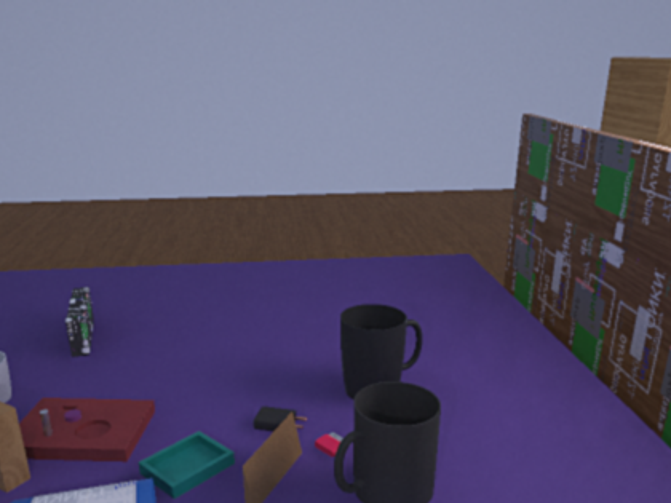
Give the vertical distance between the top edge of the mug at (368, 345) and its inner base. 4.4 in
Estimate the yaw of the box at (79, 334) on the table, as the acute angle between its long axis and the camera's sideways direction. 73 degrees
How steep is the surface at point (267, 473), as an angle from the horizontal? 77 degrees
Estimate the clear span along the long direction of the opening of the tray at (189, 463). 2.9 in
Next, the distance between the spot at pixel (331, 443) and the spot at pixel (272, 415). 3.6 in
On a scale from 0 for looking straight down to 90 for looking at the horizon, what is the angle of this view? 73 degrees
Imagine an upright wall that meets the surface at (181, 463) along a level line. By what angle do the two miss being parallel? 89 degrees
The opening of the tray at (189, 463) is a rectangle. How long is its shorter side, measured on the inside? 2.2 in
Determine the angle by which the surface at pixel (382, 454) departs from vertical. 1 degree
